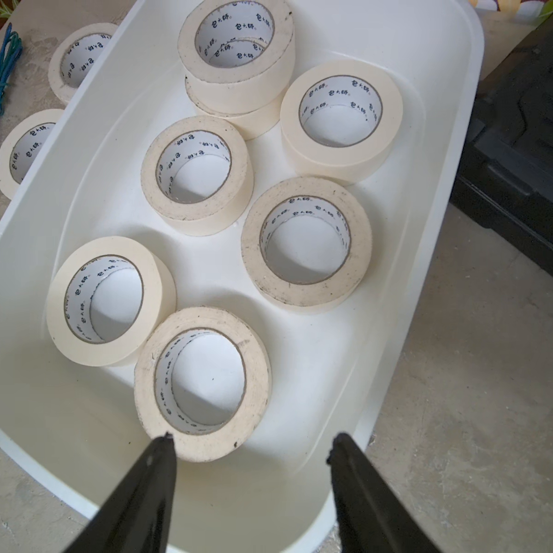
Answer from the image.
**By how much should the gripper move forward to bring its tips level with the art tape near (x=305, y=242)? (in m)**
0.234 metres more.

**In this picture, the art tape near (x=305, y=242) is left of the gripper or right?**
Going by the photo, right.

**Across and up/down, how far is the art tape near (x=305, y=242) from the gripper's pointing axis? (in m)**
Move the gripper 0.055 metres to the right and 0.025 metres down.

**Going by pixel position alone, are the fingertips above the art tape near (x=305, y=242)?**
No.

